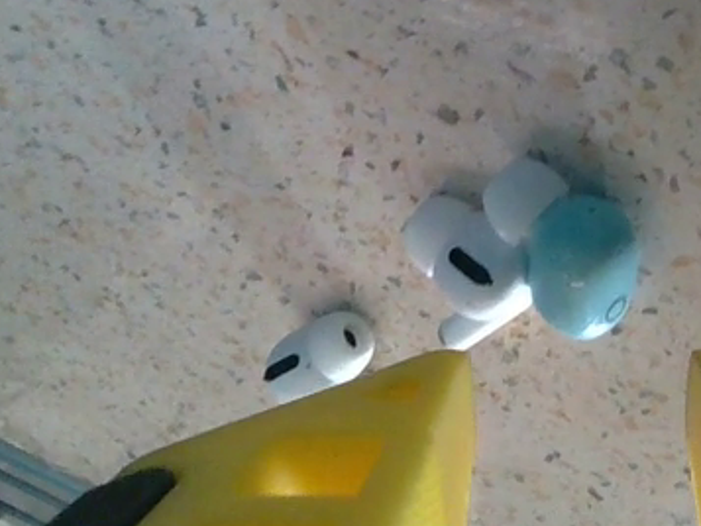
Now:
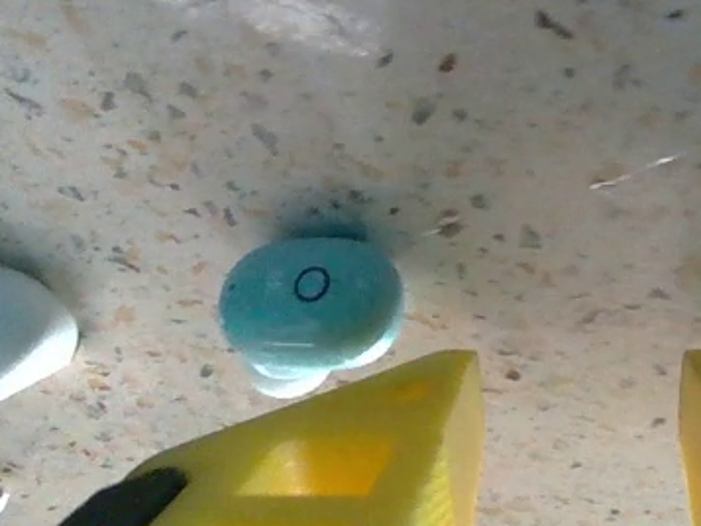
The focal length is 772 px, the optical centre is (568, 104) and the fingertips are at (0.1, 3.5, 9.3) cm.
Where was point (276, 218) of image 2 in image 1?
out of view
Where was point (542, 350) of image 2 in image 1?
out of view
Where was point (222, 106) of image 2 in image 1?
[693, 79]
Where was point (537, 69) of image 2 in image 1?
out of view
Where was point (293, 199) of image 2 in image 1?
out of view
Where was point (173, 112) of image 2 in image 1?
[646, 84]
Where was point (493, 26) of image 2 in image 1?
out of view
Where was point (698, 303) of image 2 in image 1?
out of view
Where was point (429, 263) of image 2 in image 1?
out of view
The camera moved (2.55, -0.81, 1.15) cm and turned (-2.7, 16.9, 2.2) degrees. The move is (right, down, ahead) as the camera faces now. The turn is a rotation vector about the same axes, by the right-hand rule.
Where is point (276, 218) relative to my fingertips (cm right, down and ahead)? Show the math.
Match in image 1: out of view, so can't triangulate
Depth ≈ 9.4 cm
Right of the camera = (x - centre x) × depth / focal length = (276 - 568) × 9.4 / 772 = -3.6 cm
Down from the camera = (y - centre y) × depth / focal length = (218 - 104) × 9.4 / 772 = 1.4 cm
From the fingertips = (right, down, depth) - fingertips = (-3.6, 1.4, 9.4) - (0.1, 3.5, 9.3) = (-3.7, -2.1, 0.1) cm
Would closing now pinch that exact spot? no
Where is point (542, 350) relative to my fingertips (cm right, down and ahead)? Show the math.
Match in image 1: out of view, so can't triangulate
Depth ≈ 10.3 cm
Right of the camera = (x - centre x) × depth / focal length = (542 - 568) × 10.3 / 772 = -0.3 cm
Down from the camera = (y - centre y) × depth / focal length = (350 - 104) × 10.3 / 772 = 3.3 cm
From the fingertips = (right, down, depth) - fingertips = (-0.3, 3.3, 10.3) - (0.1, 3.5, 9.3) = (-0.4, -0.2, 1.0) cm
Would closing now pinch that exact spot? maybe
